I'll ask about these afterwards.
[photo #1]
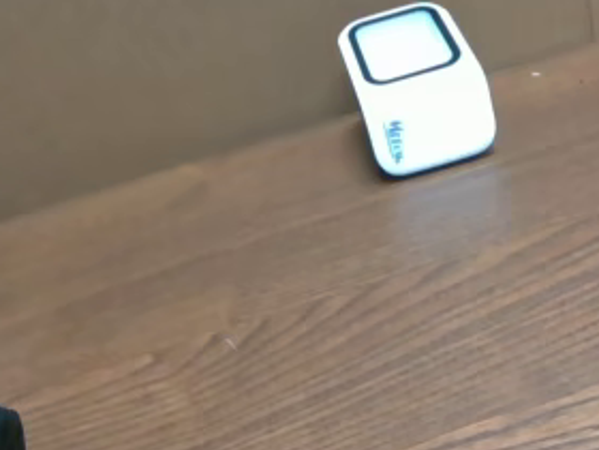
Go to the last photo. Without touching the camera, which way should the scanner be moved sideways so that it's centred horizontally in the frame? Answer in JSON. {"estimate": "left"}
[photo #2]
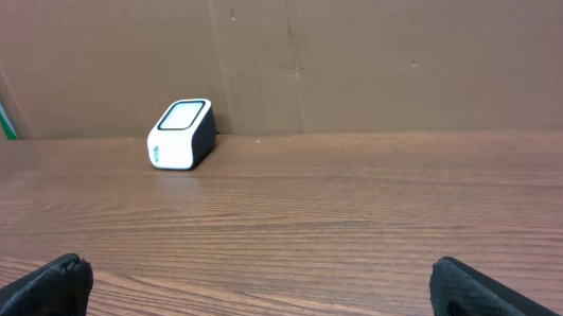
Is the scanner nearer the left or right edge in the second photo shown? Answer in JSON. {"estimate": "left"}
